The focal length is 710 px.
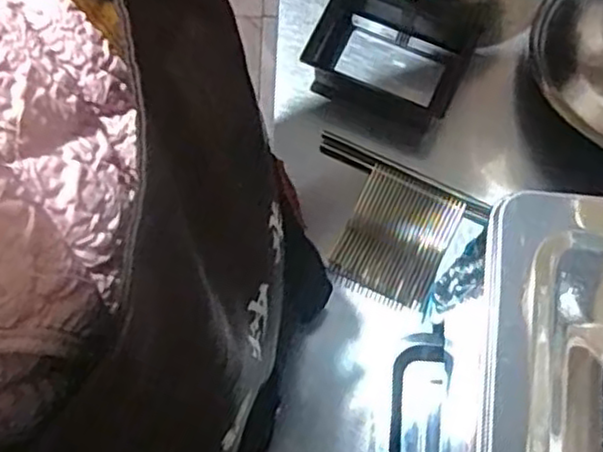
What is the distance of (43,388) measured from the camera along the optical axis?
21.4cm

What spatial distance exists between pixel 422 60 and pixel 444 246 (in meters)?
0.200

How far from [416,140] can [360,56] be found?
4.48 inches

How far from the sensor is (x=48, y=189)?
185mm

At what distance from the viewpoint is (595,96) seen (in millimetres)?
656

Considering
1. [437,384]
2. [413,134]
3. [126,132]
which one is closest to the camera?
[126,132]

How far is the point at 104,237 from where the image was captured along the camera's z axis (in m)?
0.202

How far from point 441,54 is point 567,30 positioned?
135mm

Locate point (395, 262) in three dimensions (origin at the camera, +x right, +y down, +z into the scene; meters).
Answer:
(0.090, 0.035, 0.674)

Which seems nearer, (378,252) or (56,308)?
(56,308)

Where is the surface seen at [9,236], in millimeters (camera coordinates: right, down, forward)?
(-69, 2, 169)

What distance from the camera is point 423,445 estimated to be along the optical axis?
626 mm

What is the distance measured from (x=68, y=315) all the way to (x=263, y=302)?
0.140m

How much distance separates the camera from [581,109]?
65.8 cm

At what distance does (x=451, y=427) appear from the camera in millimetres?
622

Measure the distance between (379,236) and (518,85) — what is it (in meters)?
0.213

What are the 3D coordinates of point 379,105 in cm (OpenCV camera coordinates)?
(7.7, -11.9, 69.6)

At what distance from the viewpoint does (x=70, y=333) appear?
7.72 inches

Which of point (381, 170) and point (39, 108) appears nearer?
point (39, 108)

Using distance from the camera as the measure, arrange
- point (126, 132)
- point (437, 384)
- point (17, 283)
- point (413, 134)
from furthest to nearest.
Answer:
point (413, 134) → point (437, 384) → point (126, 132) → point (17, 283)

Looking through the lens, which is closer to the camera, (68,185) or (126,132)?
(68,185)

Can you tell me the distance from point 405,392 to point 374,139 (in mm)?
264

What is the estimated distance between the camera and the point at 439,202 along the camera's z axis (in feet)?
2.227
